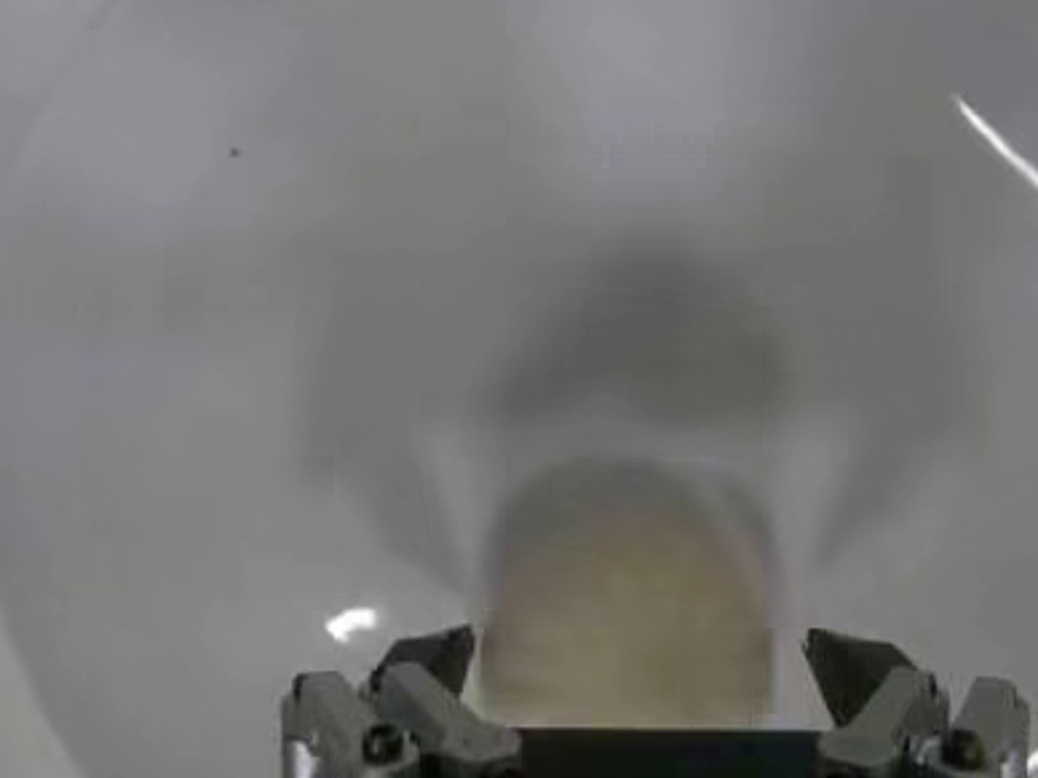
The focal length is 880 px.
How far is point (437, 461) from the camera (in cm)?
24.2
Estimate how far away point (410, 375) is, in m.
0.240
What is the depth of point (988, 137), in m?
0.243
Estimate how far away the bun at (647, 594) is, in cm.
24.6
